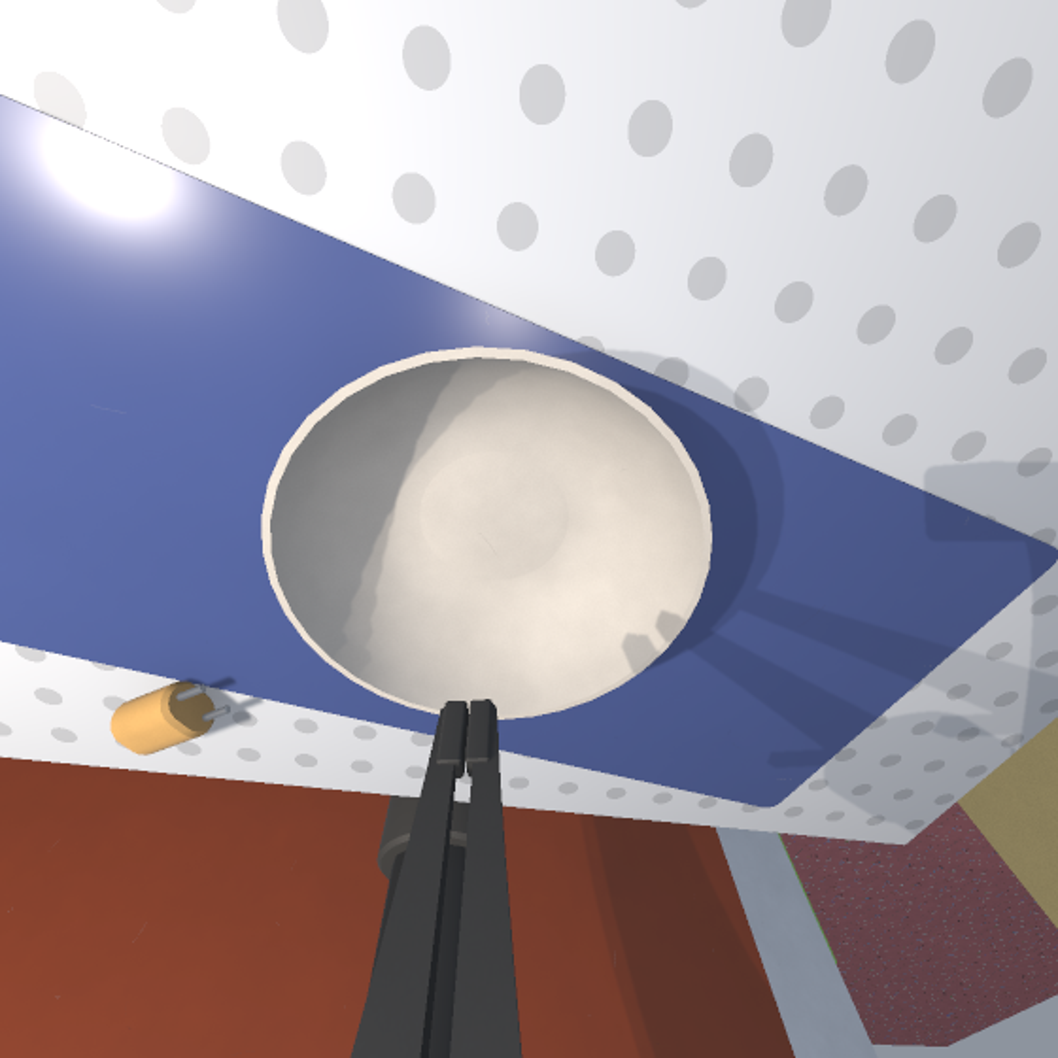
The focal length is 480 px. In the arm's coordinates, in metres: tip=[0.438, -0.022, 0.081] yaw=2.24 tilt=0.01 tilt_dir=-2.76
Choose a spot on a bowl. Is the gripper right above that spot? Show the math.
Bowl: at (486, 531)
Spot straight below the gripper: (486, 516)
Error right in the picture ≈ -0.001 m
Error up in the picture ≈ -0.008 m
Picture right, in the arm's axes = (cos(yaw), sin(yaw)) = (cos(2.24), sin(2.24)) = (-0.620, 0.784)
Picture up, in the arm's axes = (-sin(yaw), cos(yaw)) = (-0.784, -0.620)
Move = error right * picture right + error up * picture up = -0.001 * (-0.620, 0.784) + (-0.008) * (-0.784, -0.620) = (0.007, 0.004) m
Target = tip + move = (0.438, -0.022) + (0.007, 0.004) = (0.445, -0.018) m
Distance to move = sqrt(0.007^2 + 0.004^2) = 0.008 m
Lined up (within 0.02 m)? 0.008 < 0.02, so yes
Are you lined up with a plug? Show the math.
Plug: at (165, 718)
Spot straight below the gripper: (486, 516)
Error right in the picture ≈ -0.177 m
Error up in the picture ≈ -0.101 m
Picture right, in the arm's axes = (cos(yaw), sin(yaw)) = (cos(2.24), sin(2.24)) = (-0.620, 0.784)
Picture up, in the arm's axes = (-sin(yaw), cos(yaw)) = (-0.784, -0.620)
Move = error right * picture right + error up * picture up = -0.177 * (-0.620, 0.784) + (-0.101) * (-0.784, -0.620) = (0.189, -0.076) m
Target = tip + move = (0.438, -0.022) + (0.189, -0.076) = (0.627, -0.098) m
Distance to move = sqrt(0.189^2 + (-0.076)^2) = 0.204 m
Lined up (within 0.02 m)? 0.204 >= 0.02, so no
